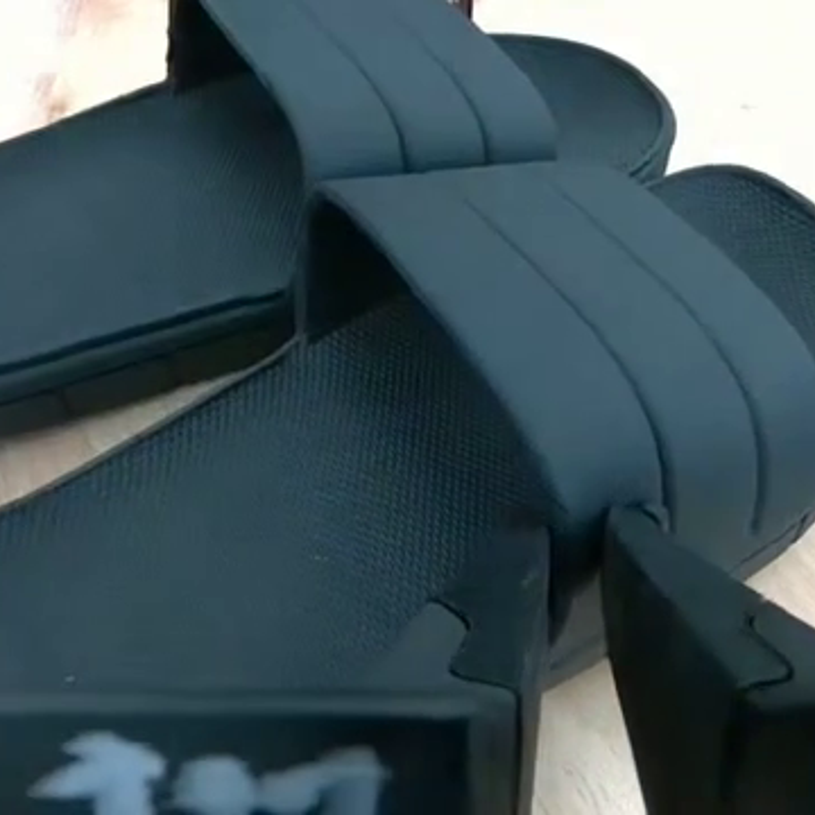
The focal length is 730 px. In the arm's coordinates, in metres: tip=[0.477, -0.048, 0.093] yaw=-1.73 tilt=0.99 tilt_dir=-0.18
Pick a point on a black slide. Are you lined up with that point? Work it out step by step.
Black slide: pixel (35, 279)
Spot straight below the gripper: (569, 538)
Gap right in the image ≈ -0.114 m
Gap up in the image ≈ 0.070 m
Image right, in the arm's axes = (cos(yaw), sin(yaw)) = (cos(-1.73), sin(-1.73)) = (-0.159, -0.987)
Image up, in the arm's axes = (-sin(yaw), cos(yaw)) = (0.987, -0.159)
Move = gap right × image right + gap up × image up = -0.114 × (-0.159, -0.987) + 0.070 × (0.987, -0.159) = (0.087, 0.101) m
Target = tip + move = (0.477, -0.048) + (0.087, 0.101) = (0.564, 0.053) m
Length of the move = √(0.087² + 0.101²) = 0.133 m
Lined up (within 0.02 m)? 0.133 ≥ 0.02, so no
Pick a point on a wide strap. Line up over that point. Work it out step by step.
Wide strap: pixel (401, 93)
Spot straight below the gripper: (569, 538)
Gap right in the image ≈ -0.032 m
Gap up in the image ≈ 0.101 m
Image right, in the arm's axes = (cos(yaw), sin(yaw)) = (cos(-1.73), sin(-1.73)) = (-0.159, -0.987)
Image up, in the arm's axes = (-sin(yaw), cos(yaw)) = (0.987, -0.159)
Move = gap right × image right + gap up × image up = -0.032 × (-0.159, -0.987) + 0.101 × (0.987, -0.159) = (0.105, 0.016) m
Target = tip + move = (0.477, -0.048) + (0.105, 0.016) = (0.582, -0.032) m
Length of the move = √(0.105² + 0.016²) = 0.106 m
Lined up already (within 0.02 m)? 0.106 ≥ 0.02, so no
